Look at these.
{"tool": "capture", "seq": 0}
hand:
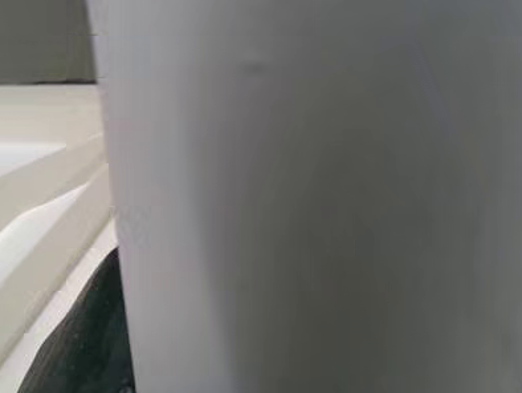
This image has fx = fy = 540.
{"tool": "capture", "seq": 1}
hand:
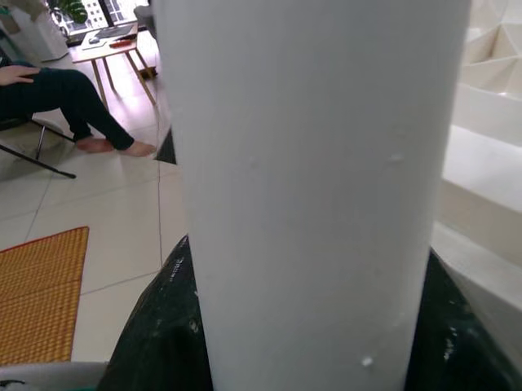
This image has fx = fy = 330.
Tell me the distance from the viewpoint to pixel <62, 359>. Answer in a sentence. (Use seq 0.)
The camera sees pixel <62, 359> at a depth of 6.3 cm.
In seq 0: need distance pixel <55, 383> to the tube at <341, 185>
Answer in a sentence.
Pixel <55, 383> and the tube at <341, 185> sit about 4.0 cm from each other.
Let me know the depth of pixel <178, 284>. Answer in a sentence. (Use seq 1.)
The photo places pixel <178, 284> at a depth of 6.4 cm.
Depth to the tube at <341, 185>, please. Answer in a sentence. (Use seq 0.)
The scene depth at the tube at <341, 185> is 5.0 cm.
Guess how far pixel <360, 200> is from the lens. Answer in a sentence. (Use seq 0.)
The estimated depth of pixel <360, 200> from the camera is 5.1 cm.
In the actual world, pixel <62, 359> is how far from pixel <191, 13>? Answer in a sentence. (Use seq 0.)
The vector from pixel <62, 359> to pixel <191, 13> has a length of 4.3 cm.
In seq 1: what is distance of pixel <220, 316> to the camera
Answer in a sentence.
The depth of pixel <220, 316> is 5.7 cm.
